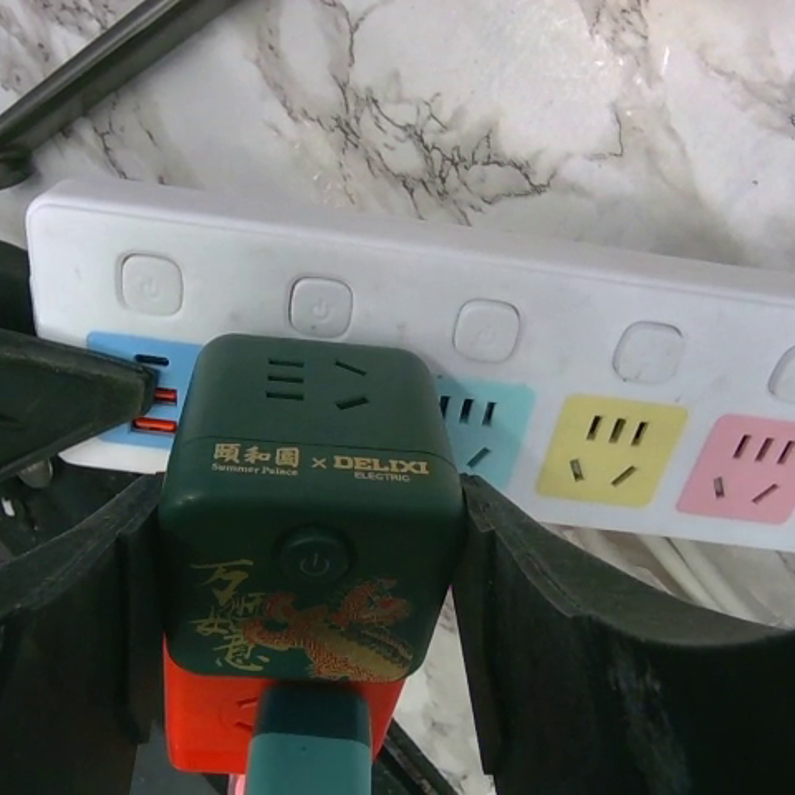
Is it wrong to say that the white power strip sits left of the dark green cube plug from the camera's point of view?
Answer: Yes
Moving the white power strip away from the photo's centre by pushing: which side is the pusher on, right or left?
Answer: Left
A scanner reads this picture one horizontal line at a time, beginning with the top line. Which of the white power strip or the dark green cube plug does it reach first?
Answer: The white power strip
